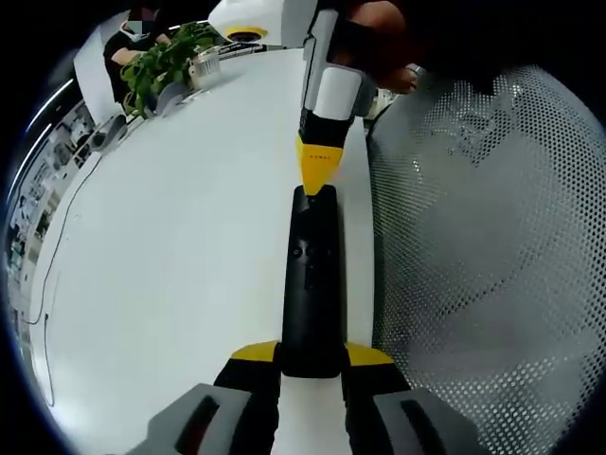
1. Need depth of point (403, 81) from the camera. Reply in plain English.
The depth is 91mm.
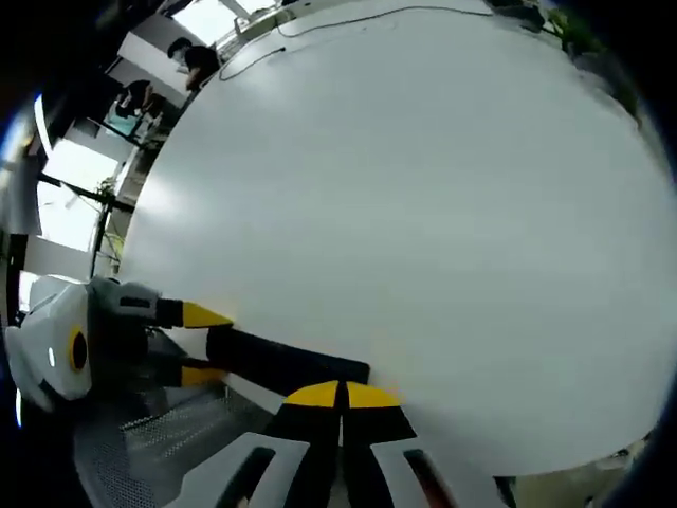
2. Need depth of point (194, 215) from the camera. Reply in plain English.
The depth is 245mm.
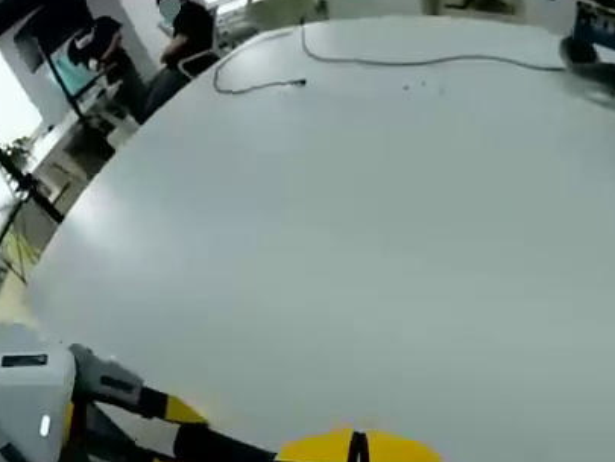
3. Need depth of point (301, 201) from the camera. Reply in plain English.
The depth is 355mm.
